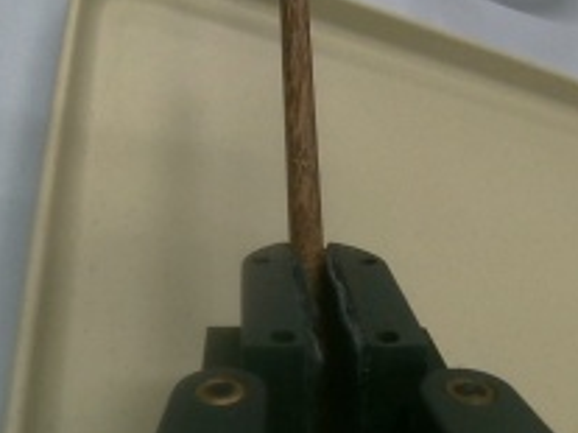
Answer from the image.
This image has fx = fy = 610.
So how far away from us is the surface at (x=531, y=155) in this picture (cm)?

It's about 24.0 centimeters away.

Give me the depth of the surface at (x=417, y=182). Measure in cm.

Maybe 19.9 centimeters.

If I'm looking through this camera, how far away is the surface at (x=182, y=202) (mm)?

Estimated at 152 millimeters.

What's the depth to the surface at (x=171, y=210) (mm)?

I'd estimate 149 millimeters.

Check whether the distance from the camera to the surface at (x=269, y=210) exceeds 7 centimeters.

yes

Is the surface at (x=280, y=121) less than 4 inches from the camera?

no

